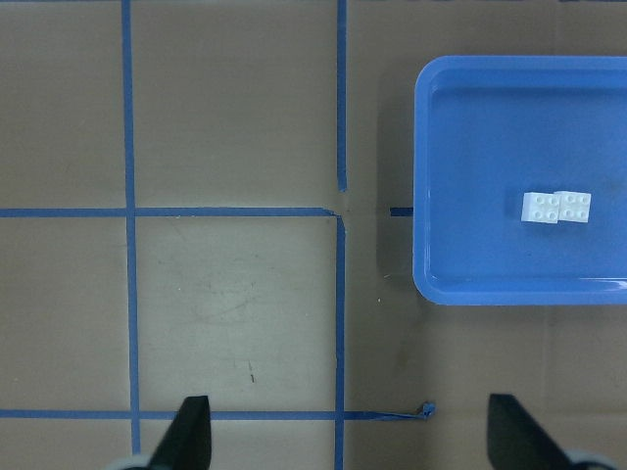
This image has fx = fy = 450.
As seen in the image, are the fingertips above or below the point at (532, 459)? Above.
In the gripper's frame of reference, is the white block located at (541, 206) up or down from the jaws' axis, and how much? 5.3 centimeters up.
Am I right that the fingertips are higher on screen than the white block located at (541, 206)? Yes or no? No.
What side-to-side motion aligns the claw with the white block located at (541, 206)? 23.1 centimeters right.
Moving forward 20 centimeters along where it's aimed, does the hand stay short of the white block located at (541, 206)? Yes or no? Yes.
